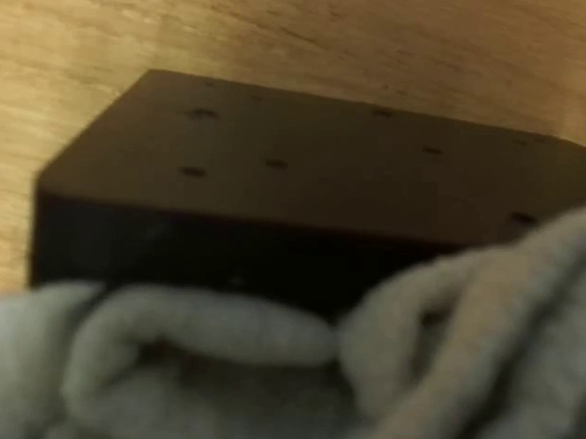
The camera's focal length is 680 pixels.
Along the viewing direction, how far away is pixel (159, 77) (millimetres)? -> That's 190 mm.
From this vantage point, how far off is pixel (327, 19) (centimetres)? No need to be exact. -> That's 21 cm.
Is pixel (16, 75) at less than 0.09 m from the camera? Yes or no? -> no
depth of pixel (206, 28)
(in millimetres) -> Around 203 mm.
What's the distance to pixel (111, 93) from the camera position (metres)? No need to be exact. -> Roughly 0.21 m.
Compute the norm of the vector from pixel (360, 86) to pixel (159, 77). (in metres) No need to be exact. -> About 0.06 m, straight-line.
